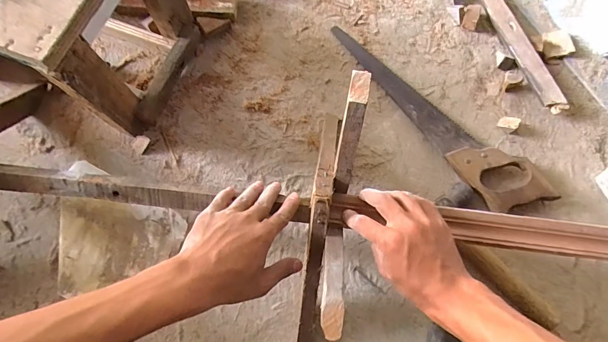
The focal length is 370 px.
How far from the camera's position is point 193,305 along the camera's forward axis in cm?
30.9

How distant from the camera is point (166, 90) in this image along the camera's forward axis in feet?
1.926

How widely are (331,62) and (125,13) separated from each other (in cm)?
38.8

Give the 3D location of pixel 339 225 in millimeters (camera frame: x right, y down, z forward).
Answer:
(42, 64, 432)

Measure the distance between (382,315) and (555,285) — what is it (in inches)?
9.85

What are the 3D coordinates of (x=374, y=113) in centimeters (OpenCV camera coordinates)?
(11.4, -9.3, 59.5)

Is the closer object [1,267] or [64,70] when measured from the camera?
[64,70]

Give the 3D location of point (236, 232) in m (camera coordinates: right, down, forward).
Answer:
(-0.067, 0.061, 0.362)

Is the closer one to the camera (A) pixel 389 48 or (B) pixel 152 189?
(B) pixel 152 189

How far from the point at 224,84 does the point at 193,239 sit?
335 millimetres

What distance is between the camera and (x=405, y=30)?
645 mm

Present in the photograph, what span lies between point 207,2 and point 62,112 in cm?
30.0

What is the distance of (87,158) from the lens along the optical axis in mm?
579

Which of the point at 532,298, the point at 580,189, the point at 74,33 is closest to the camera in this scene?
the point at 74,33

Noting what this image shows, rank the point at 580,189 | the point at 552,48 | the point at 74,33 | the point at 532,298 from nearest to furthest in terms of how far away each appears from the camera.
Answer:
the point at 74,33 < the point at 532,298 < the point at 580,189 < the point at 552,48

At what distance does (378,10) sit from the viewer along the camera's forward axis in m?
0.655

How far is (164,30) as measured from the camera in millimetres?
585

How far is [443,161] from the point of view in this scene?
567 millimetres

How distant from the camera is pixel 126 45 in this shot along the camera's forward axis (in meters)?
0.641

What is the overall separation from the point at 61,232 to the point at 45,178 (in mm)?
121

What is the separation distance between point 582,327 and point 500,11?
50.7 centimetres

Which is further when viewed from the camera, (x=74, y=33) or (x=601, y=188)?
(x=601, y=188)

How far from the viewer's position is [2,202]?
0.559 m
